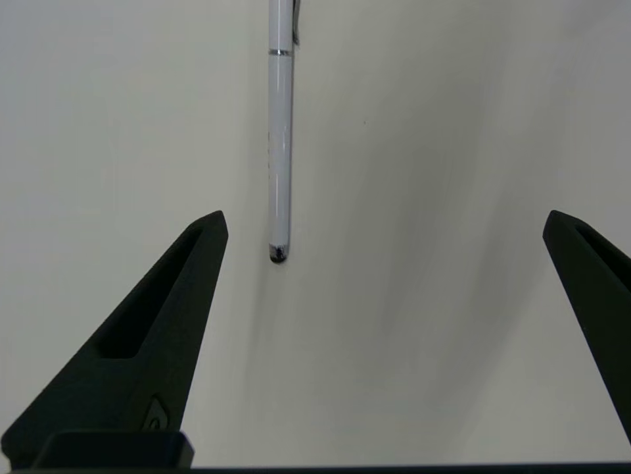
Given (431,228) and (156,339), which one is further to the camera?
(431,228)

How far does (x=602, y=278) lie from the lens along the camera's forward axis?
0.089 metres

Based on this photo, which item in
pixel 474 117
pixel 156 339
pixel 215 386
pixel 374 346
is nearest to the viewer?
pixel 156 339

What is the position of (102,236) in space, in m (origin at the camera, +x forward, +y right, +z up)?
(0.214, -0.101, 0.000)

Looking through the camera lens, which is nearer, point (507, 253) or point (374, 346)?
point (507, 253)

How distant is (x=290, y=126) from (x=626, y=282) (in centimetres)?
13.5

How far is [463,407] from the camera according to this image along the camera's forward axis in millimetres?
228

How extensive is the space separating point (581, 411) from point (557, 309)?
2.82 inches

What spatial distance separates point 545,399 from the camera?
0.219 meters

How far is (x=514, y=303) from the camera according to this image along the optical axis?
199 mm

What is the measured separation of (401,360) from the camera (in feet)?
0.724

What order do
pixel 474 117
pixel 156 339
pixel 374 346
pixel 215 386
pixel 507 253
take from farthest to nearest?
pixel 215 386, pixel 374 346, pixel 507 253, pixel 474 117, pixel 156 339

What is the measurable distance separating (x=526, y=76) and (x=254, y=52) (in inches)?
4.25

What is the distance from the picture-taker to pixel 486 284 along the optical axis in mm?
197

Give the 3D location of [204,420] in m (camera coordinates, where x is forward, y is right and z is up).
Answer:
(0.255, -0.064, -0.108)

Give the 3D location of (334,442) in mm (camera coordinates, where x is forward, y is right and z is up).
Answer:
(250, 12, -122)

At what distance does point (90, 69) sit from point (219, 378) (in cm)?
16.3

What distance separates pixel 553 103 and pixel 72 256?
23.1 centimetres

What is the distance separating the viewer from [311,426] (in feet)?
0.812

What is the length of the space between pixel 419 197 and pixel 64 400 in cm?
15.0

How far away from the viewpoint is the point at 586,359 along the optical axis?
206 mm

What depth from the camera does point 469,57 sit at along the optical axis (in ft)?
0.526
